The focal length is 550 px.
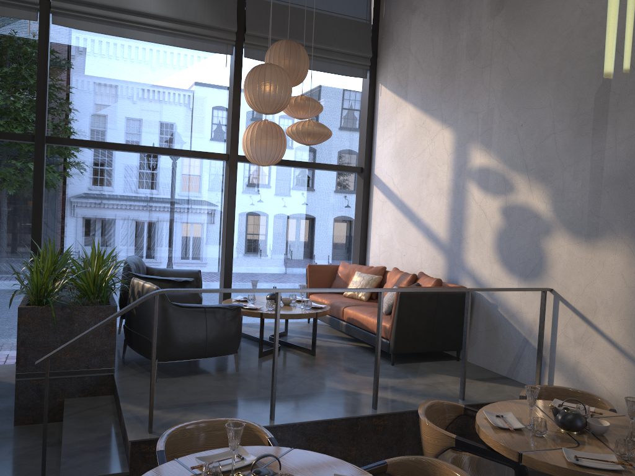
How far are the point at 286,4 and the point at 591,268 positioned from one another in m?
4.71

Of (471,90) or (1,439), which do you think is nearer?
(1,439)

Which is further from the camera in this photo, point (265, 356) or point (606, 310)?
point (265, 356)

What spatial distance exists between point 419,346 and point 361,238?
95.2 inches

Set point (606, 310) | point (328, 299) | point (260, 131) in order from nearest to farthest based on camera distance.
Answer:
point (606, 310)
point (260, 131)
point (328, 299)

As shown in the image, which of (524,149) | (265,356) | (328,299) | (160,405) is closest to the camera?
(160,405)

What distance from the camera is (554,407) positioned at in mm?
3094

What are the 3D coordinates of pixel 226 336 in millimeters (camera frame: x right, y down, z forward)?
(-738, 798, 4468)

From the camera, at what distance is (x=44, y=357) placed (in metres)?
3.00

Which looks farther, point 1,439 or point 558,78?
point 558,78

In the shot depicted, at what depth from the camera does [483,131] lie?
5.31 metres

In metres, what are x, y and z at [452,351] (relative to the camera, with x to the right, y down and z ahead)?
(1.32, 1.10, 5.34)

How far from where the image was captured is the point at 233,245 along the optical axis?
21.7 feet

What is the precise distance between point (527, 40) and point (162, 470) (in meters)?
4.46

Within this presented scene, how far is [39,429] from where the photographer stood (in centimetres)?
410

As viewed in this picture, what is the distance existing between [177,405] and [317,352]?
1932 millimetres

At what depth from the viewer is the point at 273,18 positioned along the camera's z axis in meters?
6.65

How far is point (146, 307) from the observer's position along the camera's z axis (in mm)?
4306

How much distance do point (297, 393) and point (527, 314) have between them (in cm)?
210

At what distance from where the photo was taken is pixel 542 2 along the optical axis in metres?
4.69

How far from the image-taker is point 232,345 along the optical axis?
4530mm

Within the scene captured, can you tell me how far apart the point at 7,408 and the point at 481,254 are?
4352mm

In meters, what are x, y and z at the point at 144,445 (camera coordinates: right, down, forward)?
(-1.00, 1.20, 3.18)
